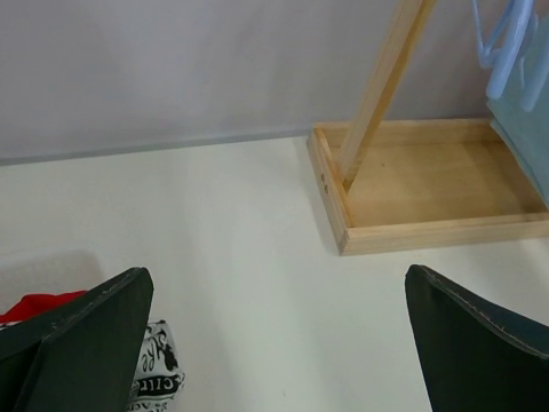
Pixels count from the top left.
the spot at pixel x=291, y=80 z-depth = 0.745 m
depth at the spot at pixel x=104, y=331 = 0.110 m
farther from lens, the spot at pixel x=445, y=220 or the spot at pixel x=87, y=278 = the spot at pixel x=445, y=220
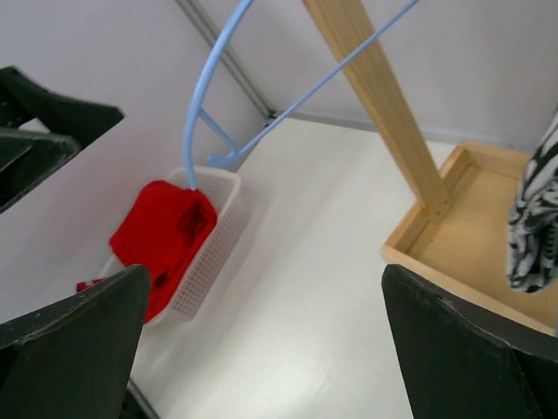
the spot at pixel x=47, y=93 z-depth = 0.380 m
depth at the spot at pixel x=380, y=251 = 0.617 m
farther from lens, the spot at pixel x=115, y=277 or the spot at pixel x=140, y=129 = the spot at pixel x=140, y=129
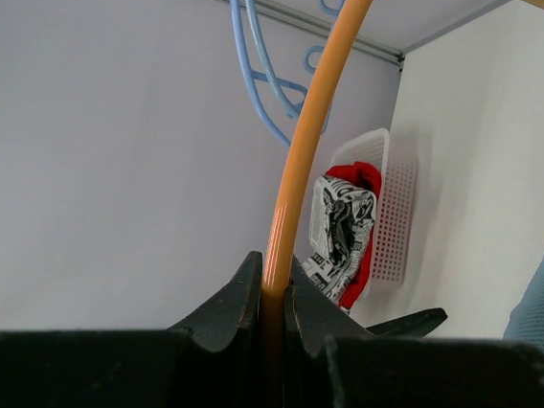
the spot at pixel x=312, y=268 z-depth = 0.829 m
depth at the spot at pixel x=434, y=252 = 0.679 m
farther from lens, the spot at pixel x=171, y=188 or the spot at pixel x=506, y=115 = the spot at pixel x=171, y=188
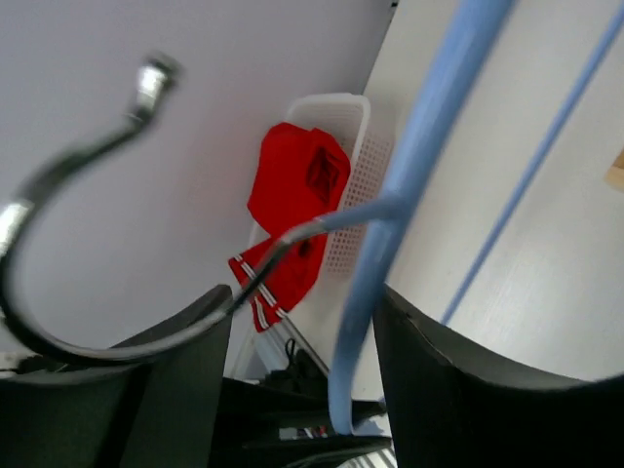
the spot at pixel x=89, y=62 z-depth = 0.588 m
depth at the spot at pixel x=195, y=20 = 0.637 m
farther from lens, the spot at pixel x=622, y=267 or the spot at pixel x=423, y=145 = the spot at pixel x=622, y=267
